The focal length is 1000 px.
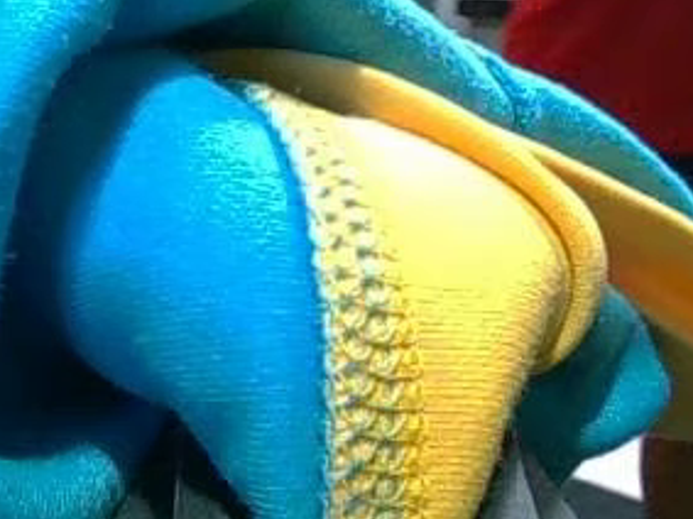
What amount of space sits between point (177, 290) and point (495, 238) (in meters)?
0.025

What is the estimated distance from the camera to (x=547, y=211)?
87mm

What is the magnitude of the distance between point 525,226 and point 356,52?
0.025 meters

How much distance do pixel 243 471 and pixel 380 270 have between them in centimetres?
1.7

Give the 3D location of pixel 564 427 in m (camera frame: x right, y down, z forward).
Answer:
(0.022, 0.017, 0.106)

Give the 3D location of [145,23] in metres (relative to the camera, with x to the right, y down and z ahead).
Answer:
(-0.016, -0.019, 0.078)

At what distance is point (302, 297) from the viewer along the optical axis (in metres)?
0.067

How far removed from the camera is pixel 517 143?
91mm

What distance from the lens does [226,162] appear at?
7.2cm

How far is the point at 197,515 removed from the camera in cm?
7.4

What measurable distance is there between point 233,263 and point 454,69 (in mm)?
42

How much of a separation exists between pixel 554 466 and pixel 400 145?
0.149 feet

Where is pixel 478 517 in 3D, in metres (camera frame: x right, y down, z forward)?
(0.009, 0.019, 0.076)

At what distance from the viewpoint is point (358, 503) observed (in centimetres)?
6.7

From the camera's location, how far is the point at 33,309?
3.02 inches

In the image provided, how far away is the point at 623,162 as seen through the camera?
0.113 meters

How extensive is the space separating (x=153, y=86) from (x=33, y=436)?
0.095 feet

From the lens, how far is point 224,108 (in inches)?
3.02
